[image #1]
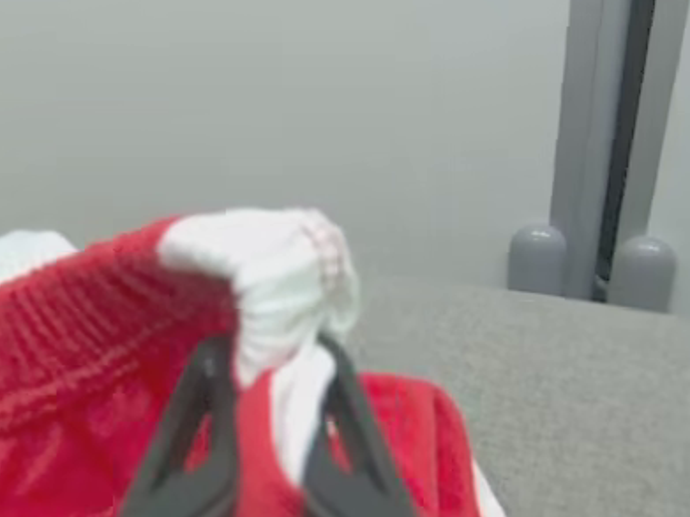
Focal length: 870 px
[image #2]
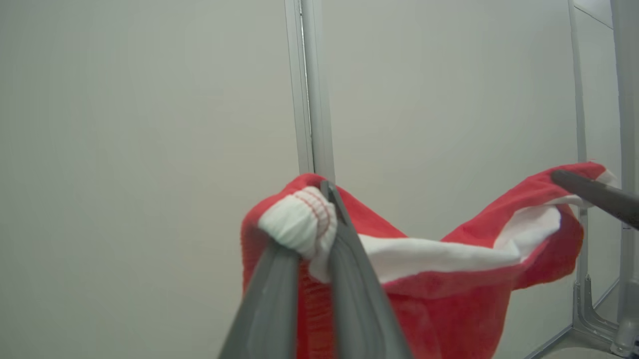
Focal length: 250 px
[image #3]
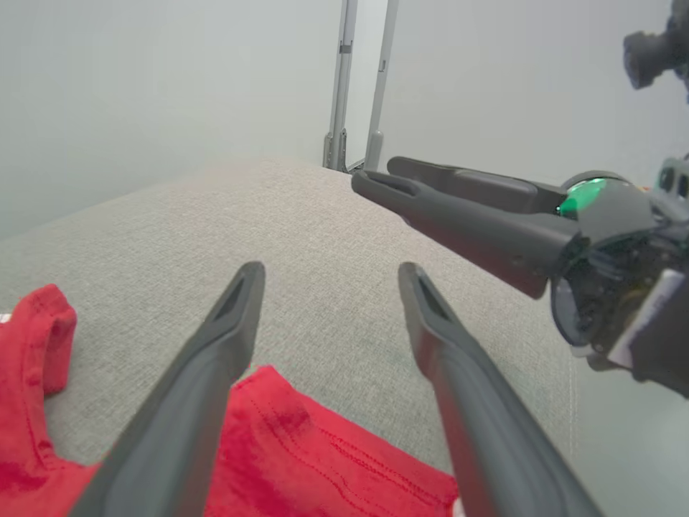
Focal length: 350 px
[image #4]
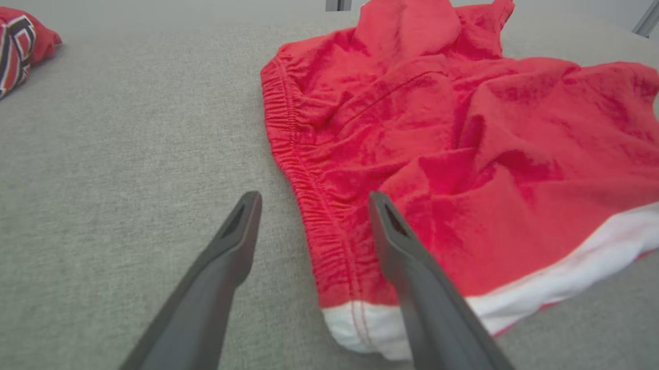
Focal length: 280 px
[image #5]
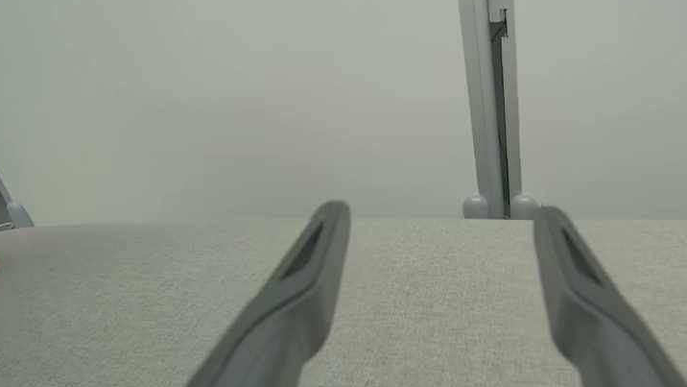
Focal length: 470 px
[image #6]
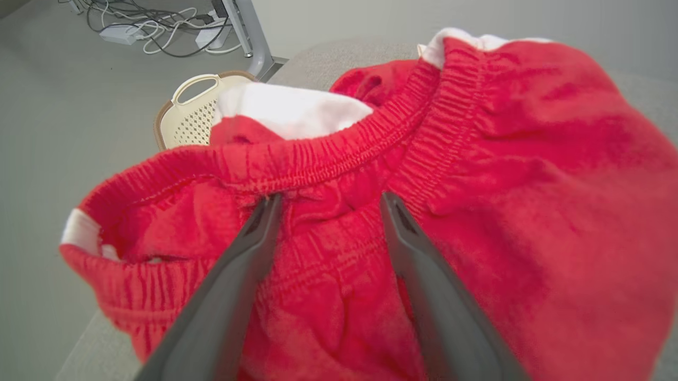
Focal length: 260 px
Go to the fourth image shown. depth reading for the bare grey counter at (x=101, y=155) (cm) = 15.8
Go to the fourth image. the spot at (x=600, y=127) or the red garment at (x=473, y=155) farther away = spot at (x=600, y=127)
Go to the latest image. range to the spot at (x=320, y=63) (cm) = 24.6
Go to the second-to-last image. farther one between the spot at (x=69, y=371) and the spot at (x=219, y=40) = spot at (x=219, y=40)
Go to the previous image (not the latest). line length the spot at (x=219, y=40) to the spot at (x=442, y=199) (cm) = 39.5
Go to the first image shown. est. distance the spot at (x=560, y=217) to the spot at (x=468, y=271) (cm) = 7.8
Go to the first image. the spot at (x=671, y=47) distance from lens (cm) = 52.9
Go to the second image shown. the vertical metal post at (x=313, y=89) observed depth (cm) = 44.2
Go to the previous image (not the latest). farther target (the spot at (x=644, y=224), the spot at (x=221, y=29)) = spot at (x=221, y=29)
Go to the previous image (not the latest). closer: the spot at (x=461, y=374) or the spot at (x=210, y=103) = spot at (x=461, y=374)
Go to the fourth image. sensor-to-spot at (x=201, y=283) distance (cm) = 6.8
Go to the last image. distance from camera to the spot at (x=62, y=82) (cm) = 94.8
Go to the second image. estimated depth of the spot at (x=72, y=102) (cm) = 29.9
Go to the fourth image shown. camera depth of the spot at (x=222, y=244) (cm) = 7.9
